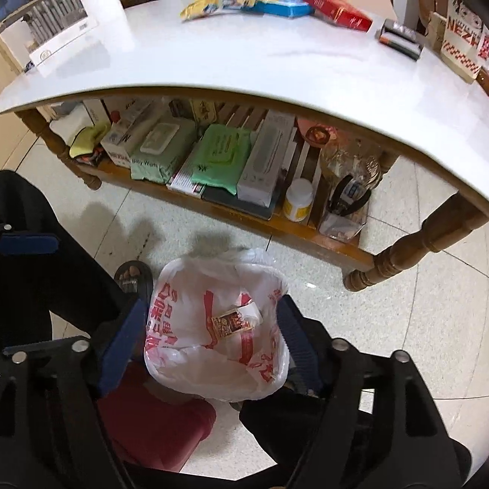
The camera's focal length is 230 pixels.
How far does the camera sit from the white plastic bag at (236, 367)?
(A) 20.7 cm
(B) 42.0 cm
B

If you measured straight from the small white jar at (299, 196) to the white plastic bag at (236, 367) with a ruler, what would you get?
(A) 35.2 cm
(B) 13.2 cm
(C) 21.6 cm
A

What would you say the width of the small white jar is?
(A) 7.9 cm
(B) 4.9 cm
B

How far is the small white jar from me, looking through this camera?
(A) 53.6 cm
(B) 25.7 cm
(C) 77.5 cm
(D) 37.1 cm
D

